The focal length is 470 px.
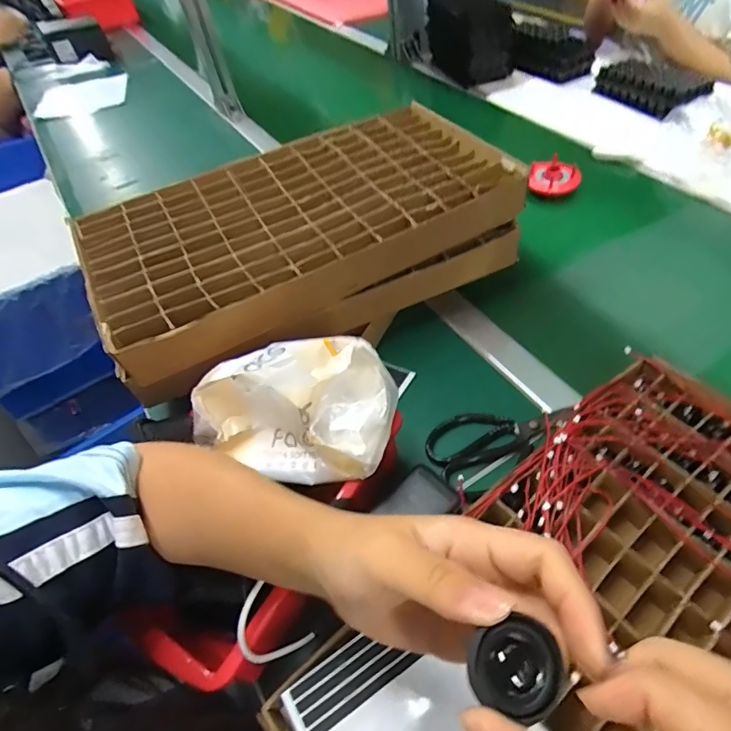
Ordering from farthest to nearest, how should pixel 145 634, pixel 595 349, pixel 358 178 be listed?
1. pixel 595 349
2. pixel 358 178
3. pixel 145 634

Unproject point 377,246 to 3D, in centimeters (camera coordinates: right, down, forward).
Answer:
(1.4, -11.0, 45.0)

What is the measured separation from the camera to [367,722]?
27.8 centimetres

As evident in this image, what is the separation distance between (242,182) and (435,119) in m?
0.255

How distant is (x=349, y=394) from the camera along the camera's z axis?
0.357 m

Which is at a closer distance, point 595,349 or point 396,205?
point 396,205

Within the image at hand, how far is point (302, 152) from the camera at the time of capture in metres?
0.595

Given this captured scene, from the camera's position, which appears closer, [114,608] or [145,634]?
[114,608]

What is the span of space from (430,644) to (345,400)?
0.190 meters

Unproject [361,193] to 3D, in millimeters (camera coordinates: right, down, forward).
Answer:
(-1, -184, 527)

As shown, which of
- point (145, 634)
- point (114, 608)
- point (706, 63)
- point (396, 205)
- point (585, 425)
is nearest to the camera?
point (114, 608)

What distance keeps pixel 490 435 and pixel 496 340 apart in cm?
19.4

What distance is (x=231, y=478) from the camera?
28.5 cm

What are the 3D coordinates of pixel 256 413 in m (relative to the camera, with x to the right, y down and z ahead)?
(-0.091, 0.043, 0.407)

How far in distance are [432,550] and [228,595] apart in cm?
20.5

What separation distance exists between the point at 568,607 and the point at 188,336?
1.201 ft

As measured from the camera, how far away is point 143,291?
45.2cm

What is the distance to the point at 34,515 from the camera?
255 millimetres

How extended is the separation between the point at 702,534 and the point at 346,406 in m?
0.289

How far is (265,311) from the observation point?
1.435 feet

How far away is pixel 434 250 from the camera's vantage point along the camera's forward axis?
48.9 centimetres

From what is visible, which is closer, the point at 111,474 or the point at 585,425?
the point at 111,474

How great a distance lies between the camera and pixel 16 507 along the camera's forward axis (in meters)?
0.253
